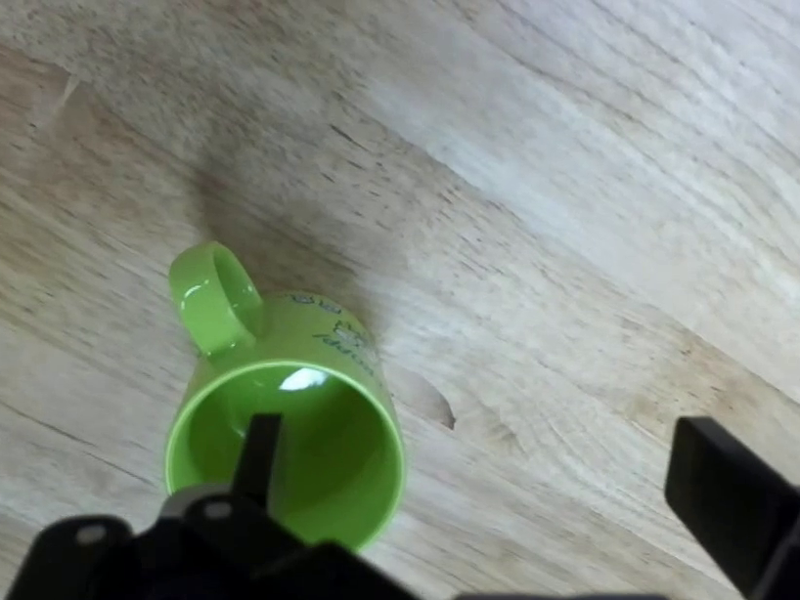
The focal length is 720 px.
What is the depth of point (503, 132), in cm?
30.8
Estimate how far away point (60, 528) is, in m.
0.108
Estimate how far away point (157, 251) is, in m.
0.317
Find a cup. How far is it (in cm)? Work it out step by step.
Pixel: (288, 358)
Edges: (185, 394), (390, 398)
Apparent size = sqrt((390 - 185)^2 + (398 - 394)^2) = 205 px
Actual size: about 6.9 cm
Depth = focal length * actual size / apparent size = 720 * 6.9 / 205 = 24.2 cm
